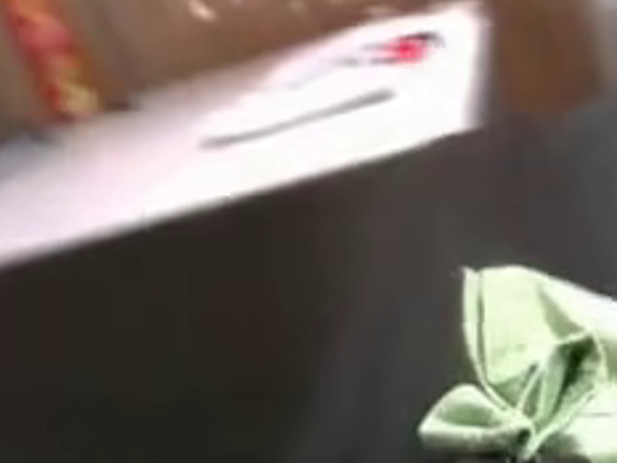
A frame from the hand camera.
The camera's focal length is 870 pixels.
Operator: what is distance between the spot at pixel (170, 371) and the spot at pixel (292, 334)
(in centimetres)
Robot: about 6.5 cm
Operator: Give me the range from the camera to the spot at pixel (361, 435). (in centimetres)
Robot: about 33.9 cm
Operator: From the camera, how far is the spot at pixel (292, 334)? (in centimetres)
Robot: about 44.1 cm
Operator: Give me the range from the camera to the spot at pixel (390, 284). (in centimetres)
Robot: about 44.7 cm
Operator: I want to know how far the spot at pixel (176, 281) is from the camera. (in centimetres)
Robot: about 56.7 cm
Operator: Can you tell me whether the spot at pixel (512, 218) or the spot at pixel (308, 202) is closer to the camera?
Robot: the spot at pixel (512, 218)
